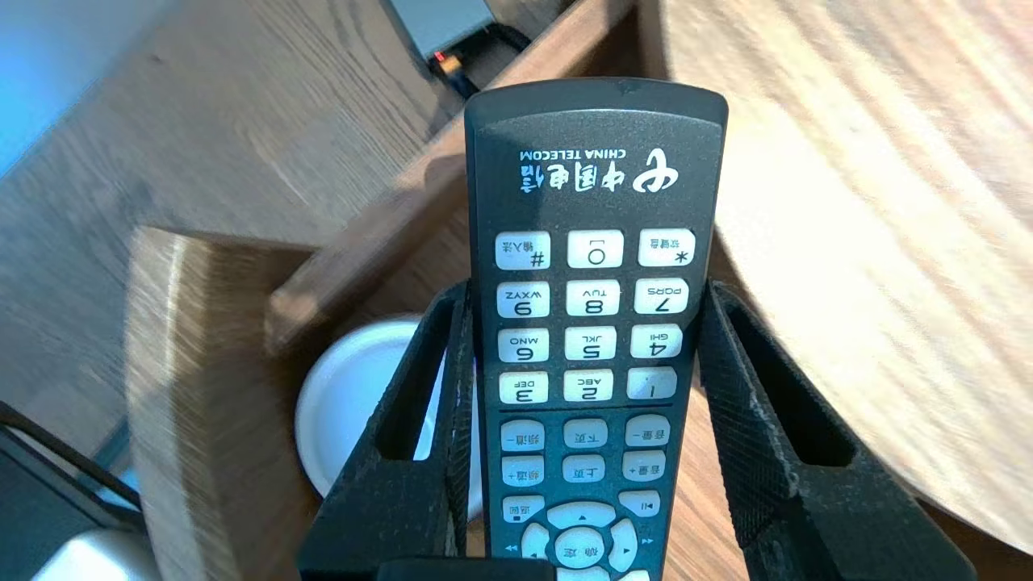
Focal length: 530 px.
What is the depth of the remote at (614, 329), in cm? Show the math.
Actual span ≈ 4.6 cm
Opposite edges: (474, 329), (698, 329)
Span in the image = 698 − 474 = 224 px
Distance = focal length × actual span ÷ span in the image = 530 × 4.6 ÷ 224 = 10.9 cm
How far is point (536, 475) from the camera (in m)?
0.116
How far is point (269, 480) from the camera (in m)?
0.164
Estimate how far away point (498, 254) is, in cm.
10.2
